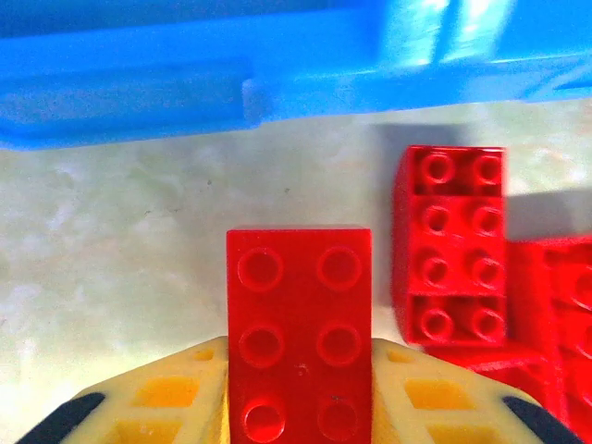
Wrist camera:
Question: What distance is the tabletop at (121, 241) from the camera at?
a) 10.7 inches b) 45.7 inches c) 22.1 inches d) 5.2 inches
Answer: d)

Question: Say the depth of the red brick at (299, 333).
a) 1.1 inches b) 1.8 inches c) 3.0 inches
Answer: c)

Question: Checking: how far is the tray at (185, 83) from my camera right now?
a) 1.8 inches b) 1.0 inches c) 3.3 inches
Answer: c)

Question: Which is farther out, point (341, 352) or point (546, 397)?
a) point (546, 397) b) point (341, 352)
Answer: a)

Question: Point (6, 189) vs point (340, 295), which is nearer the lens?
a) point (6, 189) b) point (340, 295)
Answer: b)

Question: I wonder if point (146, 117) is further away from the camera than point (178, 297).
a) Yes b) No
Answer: b)

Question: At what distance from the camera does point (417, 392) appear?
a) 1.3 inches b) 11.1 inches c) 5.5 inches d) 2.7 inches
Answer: d)

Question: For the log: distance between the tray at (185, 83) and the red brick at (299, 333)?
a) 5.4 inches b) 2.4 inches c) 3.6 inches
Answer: b)

